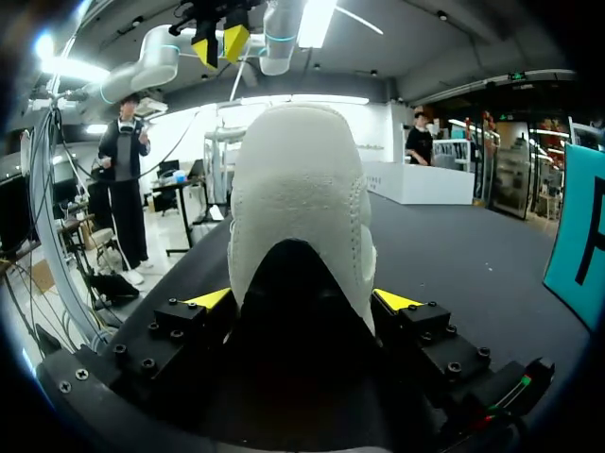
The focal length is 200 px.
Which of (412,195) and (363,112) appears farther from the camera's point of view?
(363,112)

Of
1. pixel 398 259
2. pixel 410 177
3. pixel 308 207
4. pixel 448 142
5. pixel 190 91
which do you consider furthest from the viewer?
pixel 190 91

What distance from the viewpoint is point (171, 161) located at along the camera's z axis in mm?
3705

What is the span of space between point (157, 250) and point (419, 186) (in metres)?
2.582

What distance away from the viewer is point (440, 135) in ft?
10.630

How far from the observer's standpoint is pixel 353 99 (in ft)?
13.436

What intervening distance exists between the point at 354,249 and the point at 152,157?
586.0 cm

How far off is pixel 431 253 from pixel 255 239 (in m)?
0.215

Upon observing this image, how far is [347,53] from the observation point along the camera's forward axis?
9.806 feet

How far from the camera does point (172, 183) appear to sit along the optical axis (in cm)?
159.4

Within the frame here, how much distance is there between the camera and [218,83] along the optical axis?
144.02 inches

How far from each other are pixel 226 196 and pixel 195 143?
3048 millimetres

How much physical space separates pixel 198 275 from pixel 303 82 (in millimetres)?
5001

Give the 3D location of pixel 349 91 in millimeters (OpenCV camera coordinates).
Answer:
(1093, -3192, 3999)

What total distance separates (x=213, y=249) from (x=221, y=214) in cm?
182.9

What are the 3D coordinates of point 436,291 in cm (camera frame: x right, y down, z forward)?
(11.3, 5.9, 13.7)

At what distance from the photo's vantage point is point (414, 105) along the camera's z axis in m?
3.924

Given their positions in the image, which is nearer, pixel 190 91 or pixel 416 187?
pixel 416 187

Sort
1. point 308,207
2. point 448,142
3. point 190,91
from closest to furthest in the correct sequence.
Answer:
1. point 308,207
2. point 448,142
3. point 190,91

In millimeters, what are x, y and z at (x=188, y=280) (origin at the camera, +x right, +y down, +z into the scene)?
(-111, 56, 163)

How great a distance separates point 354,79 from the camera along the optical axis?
3.898 metres

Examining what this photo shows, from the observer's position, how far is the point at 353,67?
3.584 m
